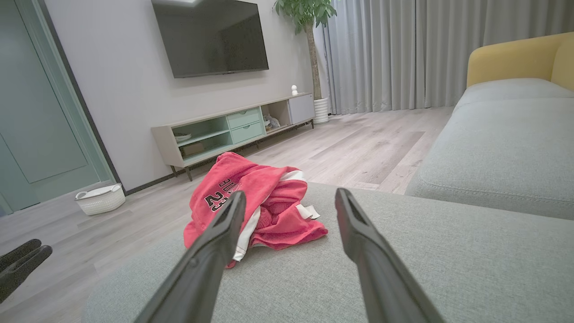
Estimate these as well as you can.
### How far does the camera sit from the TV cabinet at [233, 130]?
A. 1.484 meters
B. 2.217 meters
B. 2.217 meters

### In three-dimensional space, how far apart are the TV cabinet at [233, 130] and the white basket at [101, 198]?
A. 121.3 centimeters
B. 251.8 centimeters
A. 121.3 centimeters

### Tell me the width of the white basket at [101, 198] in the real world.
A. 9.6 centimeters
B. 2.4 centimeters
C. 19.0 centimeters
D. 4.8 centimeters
C. 19.0 centimeters

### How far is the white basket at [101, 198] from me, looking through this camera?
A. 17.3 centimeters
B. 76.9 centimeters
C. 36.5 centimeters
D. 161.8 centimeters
D. 161.8 centimeters

